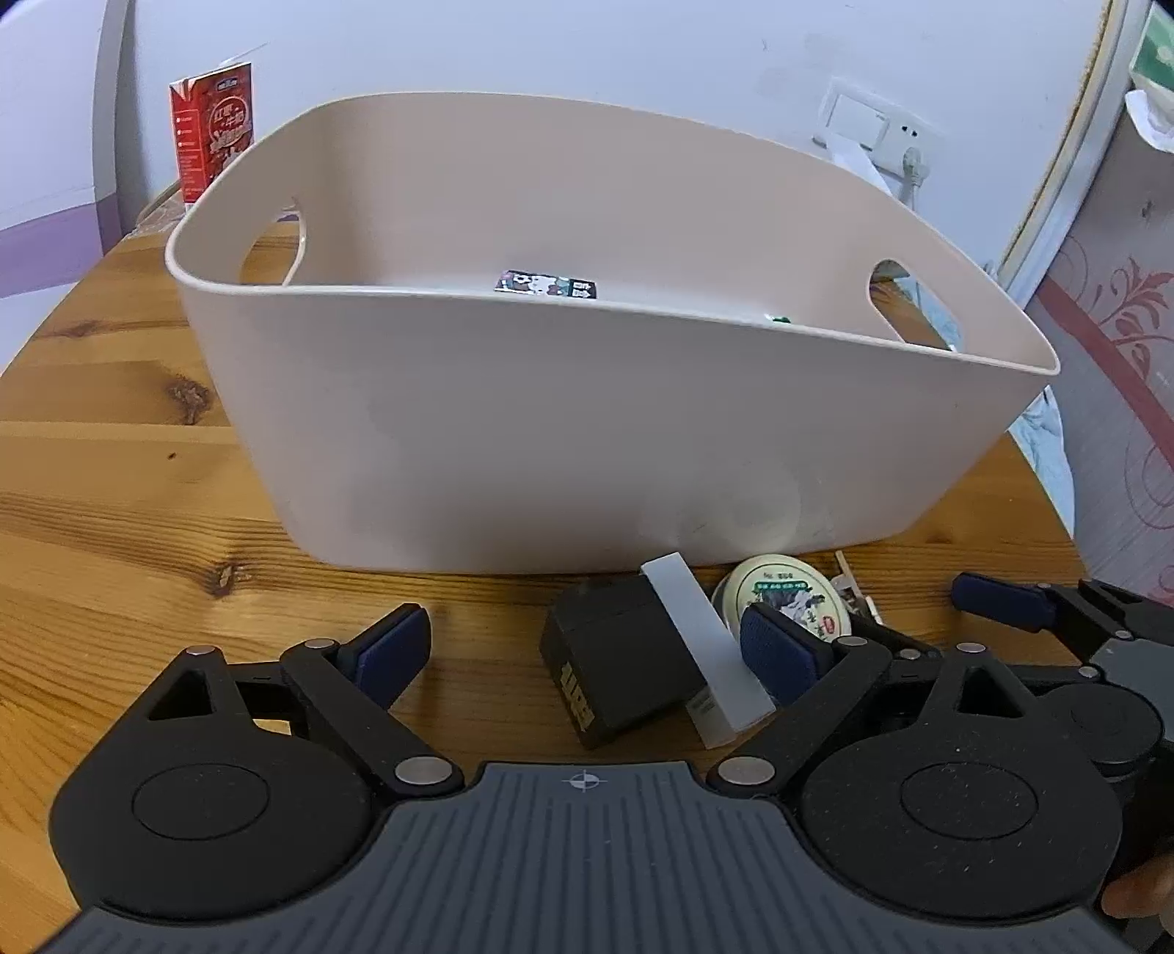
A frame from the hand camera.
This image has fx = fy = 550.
the depth move for the red carton seen at column 213, row 104 to reach the black box seen at column 613, row 650, relative to the camera, is closer
If the robot picked up the black box seen at column 613, row 650, it would carry it to the red carton seen at column 213, row 104 by moving it to the left in the frame.
Considering only the image's vertical axis, the way the black box seen at column 613, row 650 lies from the red carton seen at column 213, row 104 is down.
